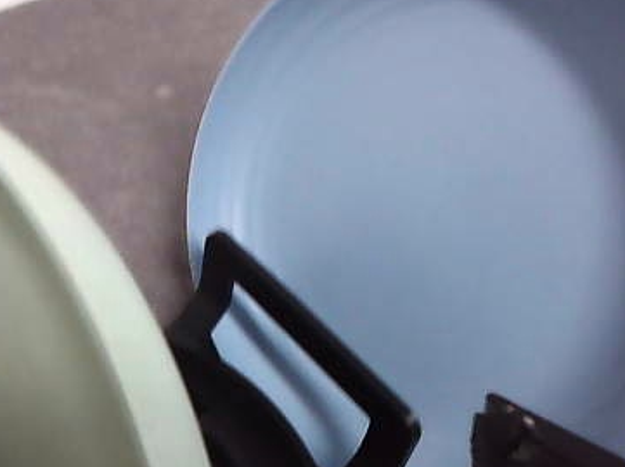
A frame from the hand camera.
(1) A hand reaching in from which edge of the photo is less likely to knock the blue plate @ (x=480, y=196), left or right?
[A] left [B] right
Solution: A
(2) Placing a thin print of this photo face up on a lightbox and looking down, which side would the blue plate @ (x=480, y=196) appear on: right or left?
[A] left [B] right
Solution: B
